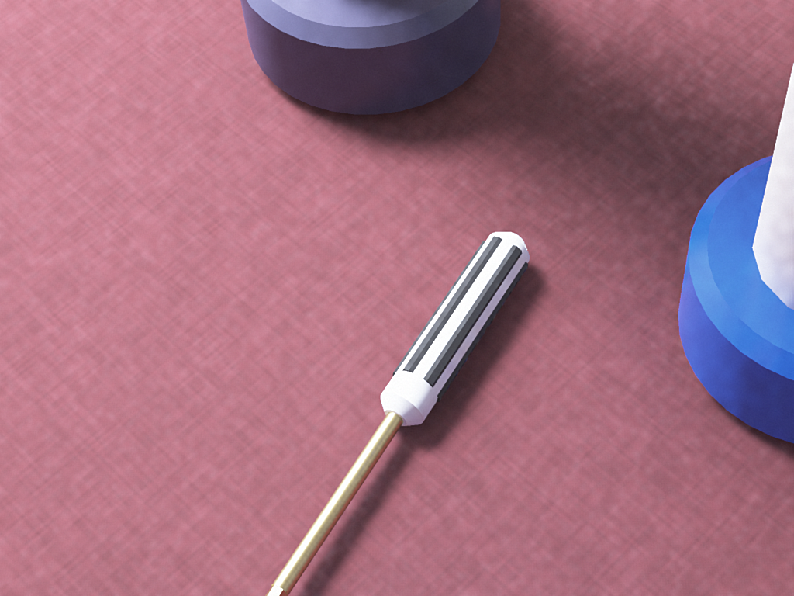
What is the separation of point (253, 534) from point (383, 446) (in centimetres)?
3.8

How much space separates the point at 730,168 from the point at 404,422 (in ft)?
0.399

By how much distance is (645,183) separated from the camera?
41.9 centimetres

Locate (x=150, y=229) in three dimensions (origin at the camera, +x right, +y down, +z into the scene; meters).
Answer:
(-0.068, -0.019, 0.421)

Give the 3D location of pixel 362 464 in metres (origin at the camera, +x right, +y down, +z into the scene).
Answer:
(-0.008, 0.040, 0.365)

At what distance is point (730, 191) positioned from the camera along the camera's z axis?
372 mm

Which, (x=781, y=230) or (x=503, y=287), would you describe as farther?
(x=503, y=287)

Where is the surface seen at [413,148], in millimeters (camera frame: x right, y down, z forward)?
(5, -42, 431)

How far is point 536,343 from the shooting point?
39.2 centimetres

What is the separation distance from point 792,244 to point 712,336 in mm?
33

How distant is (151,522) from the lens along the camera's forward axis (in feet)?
1.213

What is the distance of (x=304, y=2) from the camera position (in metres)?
0.417

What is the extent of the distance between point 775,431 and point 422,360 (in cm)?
8.7

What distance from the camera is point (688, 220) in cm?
41.1

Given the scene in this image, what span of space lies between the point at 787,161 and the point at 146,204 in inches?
7.27

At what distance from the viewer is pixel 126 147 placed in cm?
43.8

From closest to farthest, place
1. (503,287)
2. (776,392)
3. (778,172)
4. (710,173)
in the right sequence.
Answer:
(778,172)
(776,392)
(503,287)
(710,173)

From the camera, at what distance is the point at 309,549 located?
35.4cm

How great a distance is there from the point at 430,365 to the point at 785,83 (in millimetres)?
143

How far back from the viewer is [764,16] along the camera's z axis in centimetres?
45.1

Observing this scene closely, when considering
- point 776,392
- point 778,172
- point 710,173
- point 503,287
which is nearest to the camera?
point 778,172

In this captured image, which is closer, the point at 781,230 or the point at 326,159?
the point at 781,230
